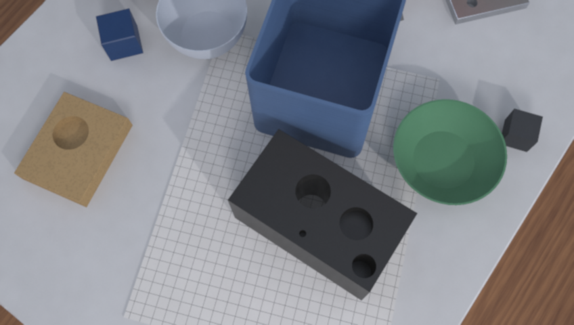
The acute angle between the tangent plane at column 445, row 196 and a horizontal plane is 44 degrees.
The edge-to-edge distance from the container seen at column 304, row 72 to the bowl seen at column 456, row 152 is 2.8 cm.
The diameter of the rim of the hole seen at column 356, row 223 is 3.0 cm.
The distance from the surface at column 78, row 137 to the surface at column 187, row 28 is 17.3 cm.
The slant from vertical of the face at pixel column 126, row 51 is 0 degrees.
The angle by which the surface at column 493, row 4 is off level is 0 degrees.
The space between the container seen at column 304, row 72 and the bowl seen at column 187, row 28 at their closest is 3.5 cm.
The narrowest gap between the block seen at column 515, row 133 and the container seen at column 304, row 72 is 13.8 cm.
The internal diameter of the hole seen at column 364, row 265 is 2.1 cm.
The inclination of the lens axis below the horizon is 71 degrees.
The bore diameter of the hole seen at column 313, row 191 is 3.3 cm.
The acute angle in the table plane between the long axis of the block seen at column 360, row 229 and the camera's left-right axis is 33 degrees.
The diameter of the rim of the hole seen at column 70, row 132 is 3.8 cm.
